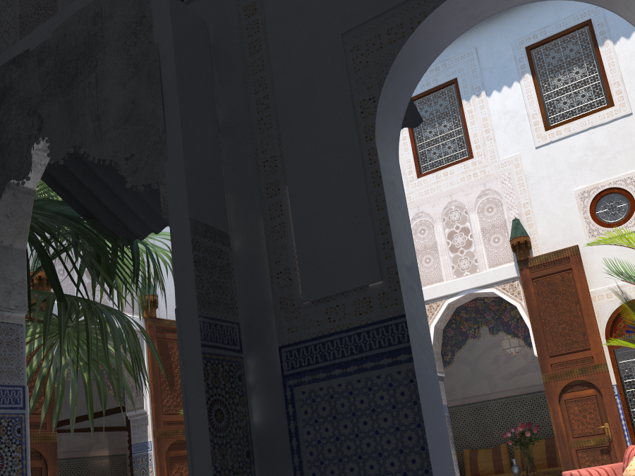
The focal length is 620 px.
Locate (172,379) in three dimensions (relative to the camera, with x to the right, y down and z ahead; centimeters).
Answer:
(-147, 143, 615)

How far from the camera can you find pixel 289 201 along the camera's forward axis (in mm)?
1911

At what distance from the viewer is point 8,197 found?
2526mm

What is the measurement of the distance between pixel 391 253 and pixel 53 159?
120cm

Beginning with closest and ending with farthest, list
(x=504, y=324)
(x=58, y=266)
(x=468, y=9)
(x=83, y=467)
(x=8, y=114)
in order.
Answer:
(x=468, y=9)
(x=8, y=114)
(x=58, y=266)
(x=504, y=324)
(x=83, y=467)

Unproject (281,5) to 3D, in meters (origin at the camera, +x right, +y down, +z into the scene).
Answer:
(-0.11, -0.74, 2.12)

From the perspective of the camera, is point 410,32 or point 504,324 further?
point 504,324

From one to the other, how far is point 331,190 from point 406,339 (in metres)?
0.50

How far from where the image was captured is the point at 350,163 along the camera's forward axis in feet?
6.00

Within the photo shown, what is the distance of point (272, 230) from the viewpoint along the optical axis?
1.93 metres

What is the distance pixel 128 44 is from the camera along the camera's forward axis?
204 centimetres

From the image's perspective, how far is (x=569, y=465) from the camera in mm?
5344

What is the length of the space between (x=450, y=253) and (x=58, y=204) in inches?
167

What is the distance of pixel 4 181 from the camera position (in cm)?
225

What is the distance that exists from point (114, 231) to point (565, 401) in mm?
4307

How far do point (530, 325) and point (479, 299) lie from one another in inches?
30.3

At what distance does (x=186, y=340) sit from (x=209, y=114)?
84 centimetres

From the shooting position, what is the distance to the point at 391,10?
1892 millimetres

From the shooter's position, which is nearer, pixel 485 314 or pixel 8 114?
pixel 8 114

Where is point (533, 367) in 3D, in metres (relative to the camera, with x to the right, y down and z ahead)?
(2.85, 1.71, 7.98)

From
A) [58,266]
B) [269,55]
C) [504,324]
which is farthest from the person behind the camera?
[504,324]

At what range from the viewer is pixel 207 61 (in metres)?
2.22

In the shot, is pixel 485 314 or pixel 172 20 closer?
pixel 172 20
